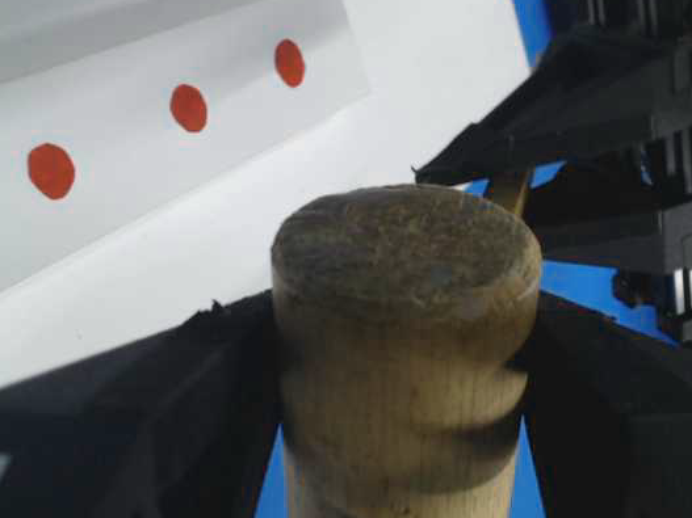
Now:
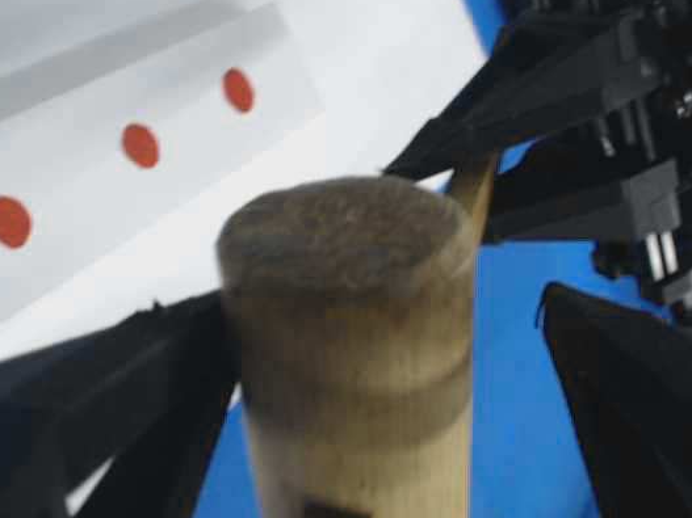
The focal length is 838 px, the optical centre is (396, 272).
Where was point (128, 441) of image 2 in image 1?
on the gripper
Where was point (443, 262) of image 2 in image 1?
moved
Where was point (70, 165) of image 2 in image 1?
[118, 121]
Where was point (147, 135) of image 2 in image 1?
[196, 99]
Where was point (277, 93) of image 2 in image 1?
[327, 72]
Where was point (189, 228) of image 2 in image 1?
[224, 199]
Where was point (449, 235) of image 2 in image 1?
moved
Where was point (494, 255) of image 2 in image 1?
hidden
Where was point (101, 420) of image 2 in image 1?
on the gripper
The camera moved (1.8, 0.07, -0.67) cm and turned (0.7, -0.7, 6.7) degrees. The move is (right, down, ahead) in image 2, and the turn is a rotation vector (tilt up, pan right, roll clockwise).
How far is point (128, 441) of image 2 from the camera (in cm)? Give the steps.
Match in image 1: it moves with the camera, so can't triangulate
Depth by eye ≈ 10.9 cm
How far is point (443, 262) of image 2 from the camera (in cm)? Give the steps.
Match in image 1: it moved, so can't triangulate
Depth by eye ≈ 12.2 cm
